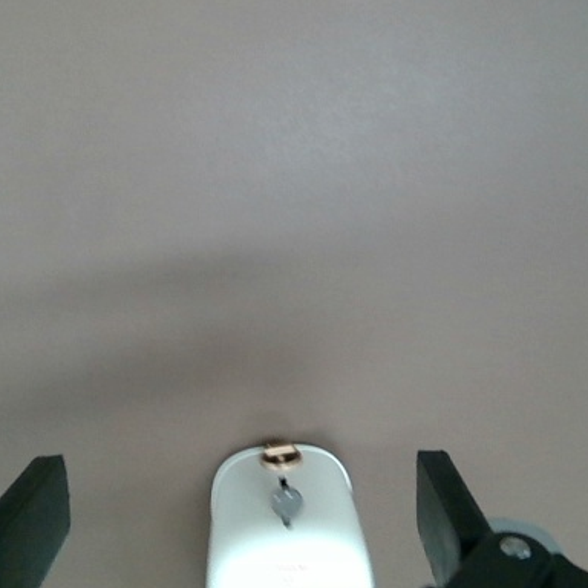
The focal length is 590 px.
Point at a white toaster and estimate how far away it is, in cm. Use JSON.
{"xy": [288, 536], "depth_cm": 44.6}
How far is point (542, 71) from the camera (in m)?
0.567
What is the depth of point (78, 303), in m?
0.577
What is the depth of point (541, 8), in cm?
56.0
